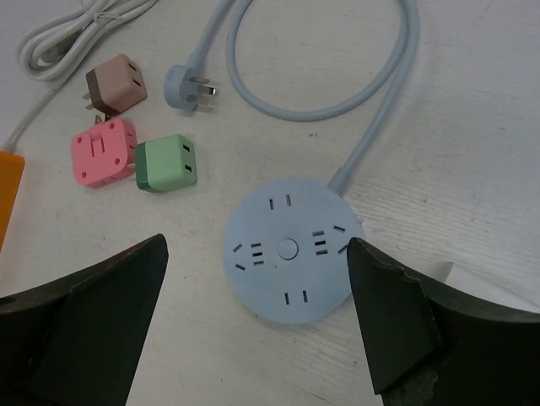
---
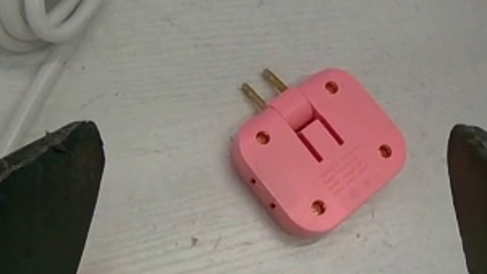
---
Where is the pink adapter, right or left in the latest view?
Right
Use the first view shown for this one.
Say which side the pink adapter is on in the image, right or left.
Left
